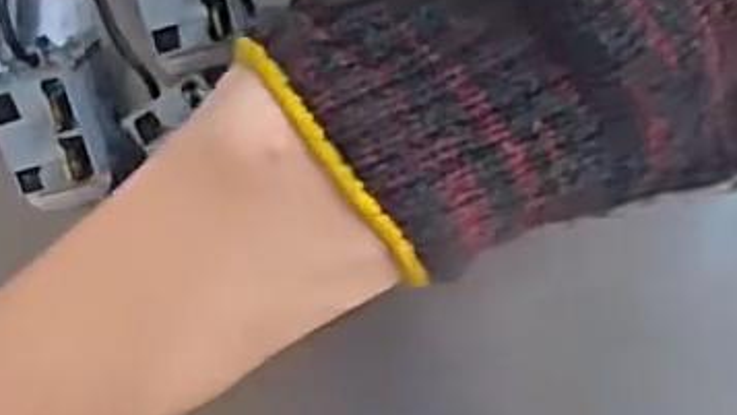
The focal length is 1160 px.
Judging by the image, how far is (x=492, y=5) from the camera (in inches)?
9.08

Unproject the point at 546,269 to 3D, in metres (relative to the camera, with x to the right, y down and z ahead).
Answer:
(0.081, 0.029, 0.549)

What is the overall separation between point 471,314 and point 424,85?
32.3 centimetres

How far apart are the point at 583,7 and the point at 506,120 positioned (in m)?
0.026

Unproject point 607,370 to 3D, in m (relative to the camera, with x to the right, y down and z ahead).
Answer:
(0.108, 0.075, 0.543)

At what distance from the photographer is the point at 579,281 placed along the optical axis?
1.796 ft

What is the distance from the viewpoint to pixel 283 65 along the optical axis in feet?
0.765

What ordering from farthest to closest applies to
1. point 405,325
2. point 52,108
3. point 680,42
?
point 405,325
point 52,108
point 680,42

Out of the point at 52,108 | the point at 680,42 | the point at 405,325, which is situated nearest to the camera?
the point at 680,42

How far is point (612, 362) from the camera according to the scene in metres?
0.543

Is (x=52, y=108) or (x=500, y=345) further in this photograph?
(x=500, y=345)

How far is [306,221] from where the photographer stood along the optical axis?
24.1cm

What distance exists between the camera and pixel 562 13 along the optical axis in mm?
226

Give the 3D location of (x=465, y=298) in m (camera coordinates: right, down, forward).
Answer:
(0.045, 0.042, 0.548)

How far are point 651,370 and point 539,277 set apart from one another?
64 millimetres

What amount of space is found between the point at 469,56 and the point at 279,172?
44 millimetres

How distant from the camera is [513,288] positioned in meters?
0.549

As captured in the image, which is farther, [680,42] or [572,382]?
[572,382]

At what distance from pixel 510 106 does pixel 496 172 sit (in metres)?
0.013

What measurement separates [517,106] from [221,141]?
59 millimetres

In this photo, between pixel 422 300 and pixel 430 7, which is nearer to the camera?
pixel 430 7

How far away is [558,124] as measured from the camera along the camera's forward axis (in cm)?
24.0

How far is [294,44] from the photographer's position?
0.762ft
